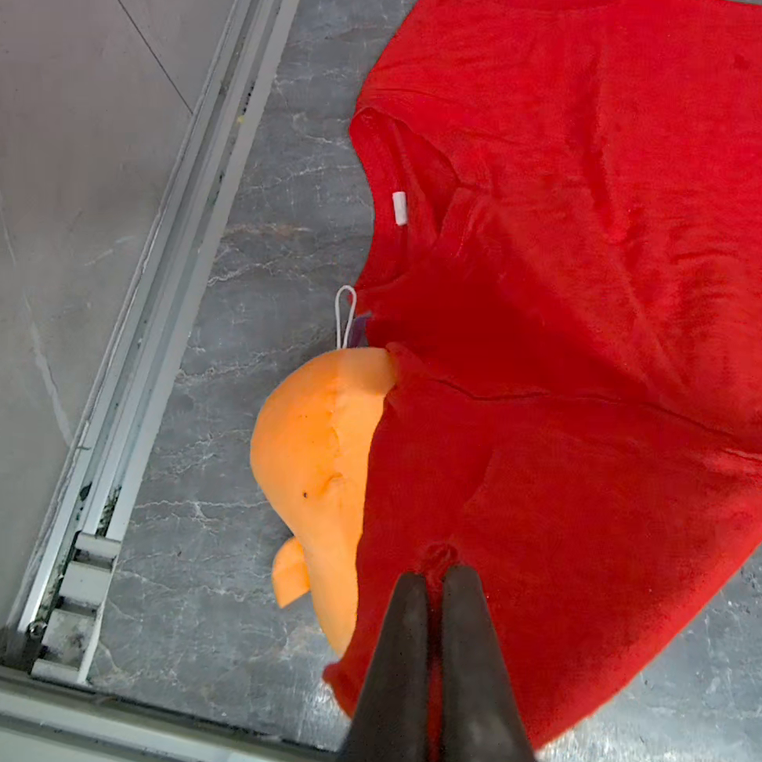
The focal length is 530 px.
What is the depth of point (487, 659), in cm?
6.7
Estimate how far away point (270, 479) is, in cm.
30.7
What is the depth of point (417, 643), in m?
0.071
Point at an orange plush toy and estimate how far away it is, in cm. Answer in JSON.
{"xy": [319, 457], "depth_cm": 29.7}
